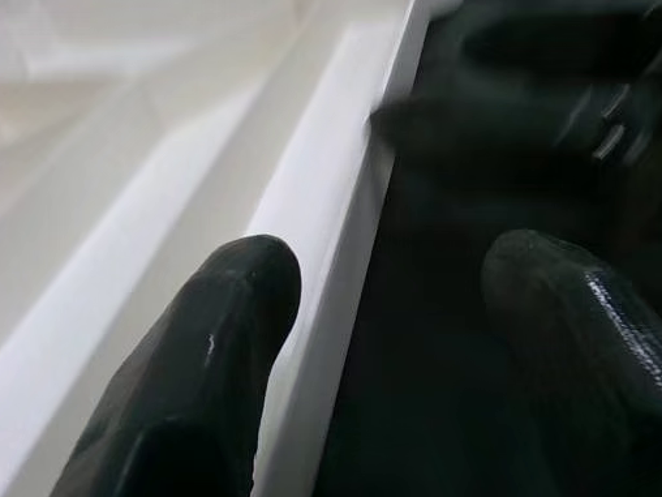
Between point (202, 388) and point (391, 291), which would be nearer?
point (202, 388)

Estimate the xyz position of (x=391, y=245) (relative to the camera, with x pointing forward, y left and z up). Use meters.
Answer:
(0.164, -0.019, 0.001)

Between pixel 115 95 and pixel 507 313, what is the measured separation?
7.32 inches

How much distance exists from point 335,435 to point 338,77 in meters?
0.15

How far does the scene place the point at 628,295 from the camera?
67 mm

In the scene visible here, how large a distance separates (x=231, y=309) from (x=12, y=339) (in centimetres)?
12.4

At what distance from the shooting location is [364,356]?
14.2cm

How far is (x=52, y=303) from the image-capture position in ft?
0.56

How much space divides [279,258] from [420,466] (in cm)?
6.2

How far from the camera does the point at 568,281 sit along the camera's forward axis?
0.232ft

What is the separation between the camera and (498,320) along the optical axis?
9.5 cm

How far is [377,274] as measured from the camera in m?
0.16

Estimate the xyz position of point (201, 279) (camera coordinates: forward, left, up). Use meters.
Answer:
(0.077, 0.019, -0.004)

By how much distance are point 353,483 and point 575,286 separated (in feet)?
0.24

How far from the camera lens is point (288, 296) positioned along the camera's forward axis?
92 mm

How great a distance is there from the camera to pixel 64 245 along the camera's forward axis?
182mm

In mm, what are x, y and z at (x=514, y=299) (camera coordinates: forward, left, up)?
(85, -29, -8)

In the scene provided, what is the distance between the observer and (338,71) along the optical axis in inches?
8.97

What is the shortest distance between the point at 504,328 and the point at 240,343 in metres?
0.05

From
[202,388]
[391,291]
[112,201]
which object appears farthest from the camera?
[112,201]

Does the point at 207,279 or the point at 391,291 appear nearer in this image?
the point at 207,279

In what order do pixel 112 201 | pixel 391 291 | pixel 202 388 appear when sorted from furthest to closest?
pixel 112 201 > pixel 391 291 > pixel 202 388
